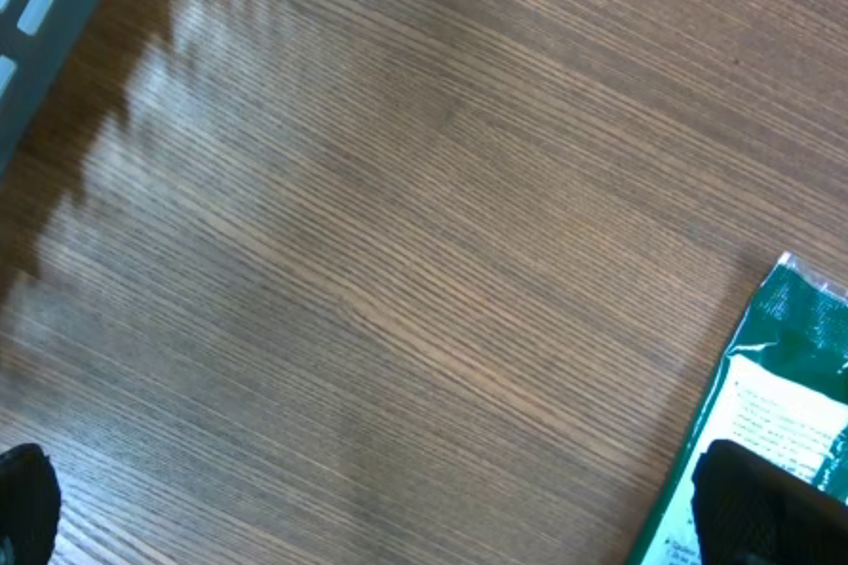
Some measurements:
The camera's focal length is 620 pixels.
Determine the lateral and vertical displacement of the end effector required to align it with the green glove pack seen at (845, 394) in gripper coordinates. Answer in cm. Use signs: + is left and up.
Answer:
(-18.9, -8.6)
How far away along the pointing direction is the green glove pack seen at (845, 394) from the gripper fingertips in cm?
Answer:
12.9
